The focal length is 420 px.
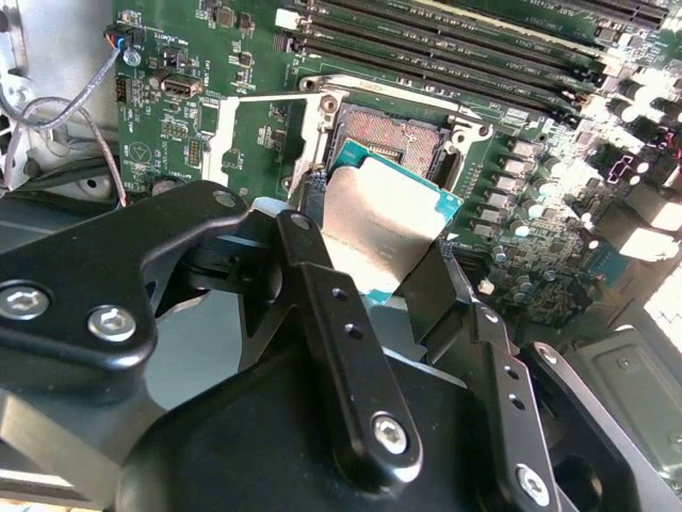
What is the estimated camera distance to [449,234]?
0.259 m

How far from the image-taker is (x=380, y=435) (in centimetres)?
6.1

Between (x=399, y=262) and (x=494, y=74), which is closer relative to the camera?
(x=399, y=262)

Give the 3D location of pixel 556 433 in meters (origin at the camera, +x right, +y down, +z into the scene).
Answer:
(0.053, 0.044, 0.103)

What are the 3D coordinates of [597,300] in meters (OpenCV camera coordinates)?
(0.164, 0.030, 0.266)

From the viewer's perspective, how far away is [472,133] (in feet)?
0.721

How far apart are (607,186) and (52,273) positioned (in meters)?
0.265

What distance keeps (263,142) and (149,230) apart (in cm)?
15.6

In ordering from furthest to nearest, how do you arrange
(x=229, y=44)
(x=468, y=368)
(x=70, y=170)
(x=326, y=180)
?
(x=70, y=170) > (x=229, y=44) > (x=326, y=180) > (x=468, y=368)

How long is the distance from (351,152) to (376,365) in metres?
0.083

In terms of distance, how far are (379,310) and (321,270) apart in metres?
0.195

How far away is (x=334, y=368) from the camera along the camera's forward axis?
6.9 cm

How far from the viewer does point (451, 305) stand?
0.422 feet

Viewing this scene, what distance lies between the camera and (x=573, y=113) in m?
0.204

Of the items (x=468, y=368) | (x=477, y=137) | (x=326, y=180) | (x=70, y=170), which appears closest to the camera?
(x=468, y=368)

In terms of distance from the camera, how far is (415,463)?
0.060m

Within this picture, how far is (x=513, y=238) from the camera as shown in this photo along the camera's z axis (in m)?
0.259

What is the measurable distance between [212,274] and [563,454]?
0.095m

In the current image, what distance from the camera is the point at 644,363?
8.55 inches

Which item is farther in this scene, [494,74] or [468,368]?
[494,74]

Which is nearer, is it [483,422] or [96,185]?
[483,422]

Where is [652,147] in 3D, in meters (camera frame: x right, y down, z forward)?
(0.165, -0.056, 0.220)
